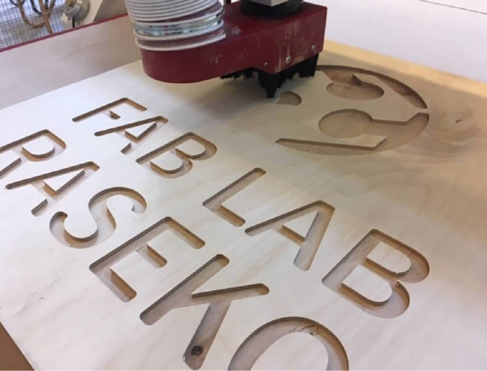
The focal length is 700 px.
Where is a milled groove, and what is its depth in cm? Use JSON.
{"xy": [230, 193], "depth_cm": 83.9}
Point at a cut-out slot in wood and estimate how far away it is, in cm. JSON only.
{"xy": [358, 133], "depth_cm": 93.8}
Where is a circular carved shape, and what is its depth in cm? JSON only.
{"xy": [362, 114], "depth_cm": 97.7}
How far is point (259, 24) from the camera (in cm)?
95.6
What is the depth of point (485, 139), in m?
0.91
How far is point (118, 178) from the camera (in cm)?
85.8
